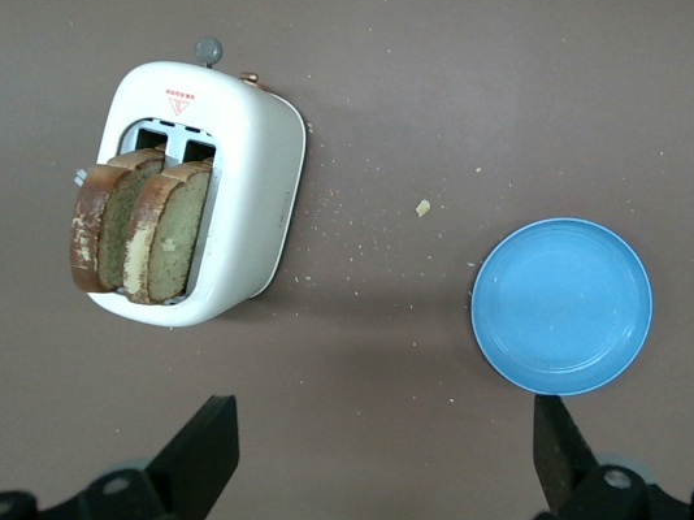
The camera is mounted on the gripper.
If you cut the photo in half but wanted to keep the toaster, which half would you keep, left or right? Left.
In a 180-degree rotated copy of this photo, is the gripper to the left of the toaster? Yes.
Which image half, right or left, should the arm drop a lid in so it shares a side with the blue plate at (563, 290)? Right.
